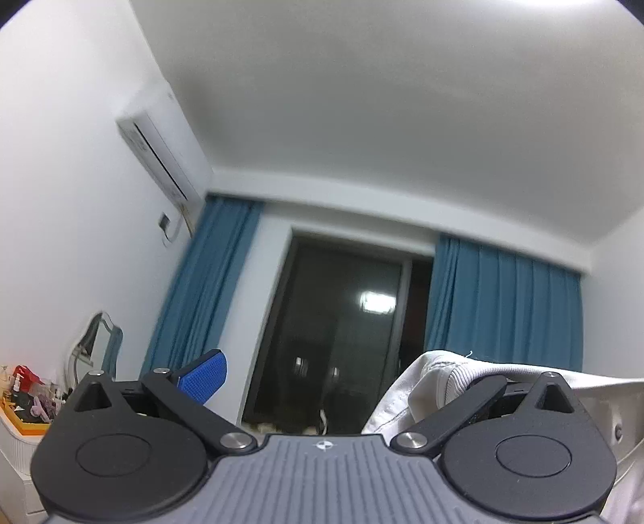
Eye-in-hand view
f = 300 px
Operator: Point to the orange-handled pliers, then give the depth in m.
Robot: Not visible.
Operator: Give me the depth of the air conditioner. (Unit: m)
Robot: 1.41
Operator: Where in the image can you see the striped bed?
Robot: No striped bed in view.
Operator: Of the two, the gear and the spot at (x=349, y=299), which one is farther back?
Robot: Not visible.
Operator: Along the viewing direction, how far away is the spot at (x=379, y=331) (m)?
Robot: 2.11
